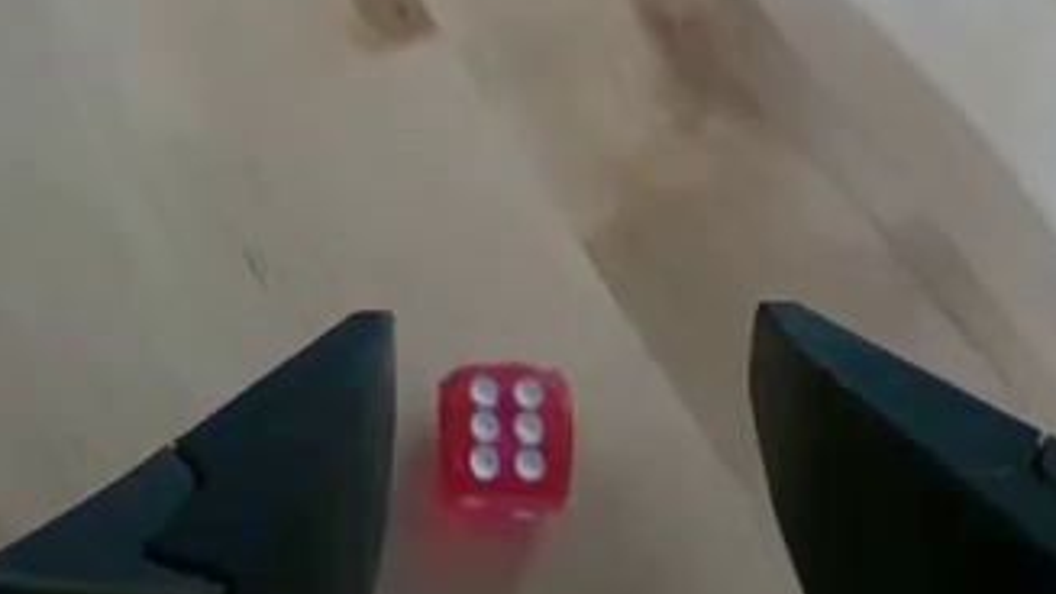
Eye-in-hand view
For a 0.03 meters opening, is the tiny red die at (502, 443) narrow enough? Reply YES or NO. YES
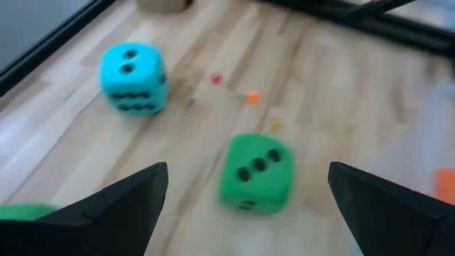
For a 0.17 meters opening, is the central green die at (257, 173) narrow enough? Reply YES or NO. YES
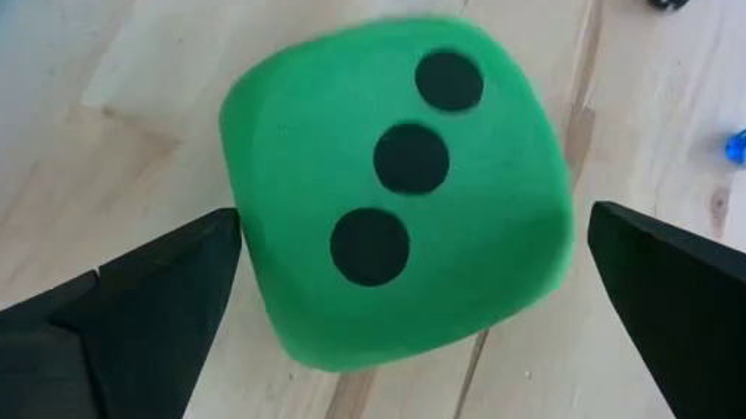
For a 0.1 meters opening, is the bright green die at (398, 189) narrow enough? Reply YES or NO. YES
